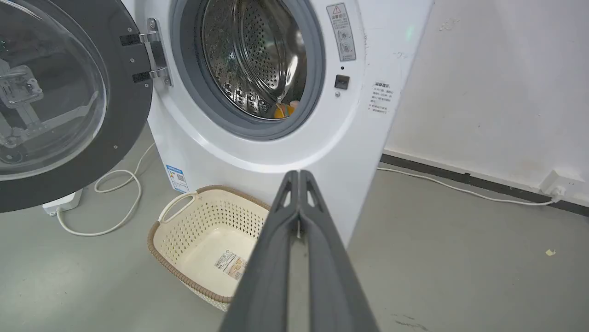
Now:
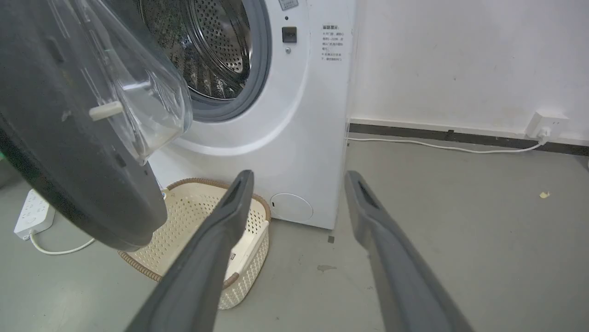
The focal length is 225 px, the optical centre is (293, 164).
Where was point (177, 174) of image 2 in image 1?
[208, 179]
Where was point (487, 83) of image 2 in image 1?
[509, 135]
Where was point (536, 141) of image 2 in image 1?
[550, 197]
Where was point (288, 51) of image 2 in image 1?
[337, 95]
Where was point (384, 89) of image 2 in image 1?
[409, 125]
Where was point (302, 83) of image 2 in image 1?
[344, 124]
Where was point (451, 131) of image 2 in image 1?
[467, 174]
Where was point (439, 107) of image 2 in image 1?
[460, 150]
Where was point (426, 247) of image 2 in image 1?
[430, 286]
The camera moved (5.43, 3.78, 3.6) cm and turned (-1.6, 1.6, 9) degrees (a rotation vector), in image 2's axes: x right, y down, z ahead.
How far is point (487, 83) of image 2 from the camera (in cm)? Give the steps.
Match in image 1: (509, 135)
Lens distortion: too large to triangulate
Depth: about 74.6 cm
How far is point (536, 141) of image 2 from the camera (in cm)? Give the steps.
Match in image 1: (550, 197)
Lens distortion: too large to triangulate
Depth: about 79.2 cm
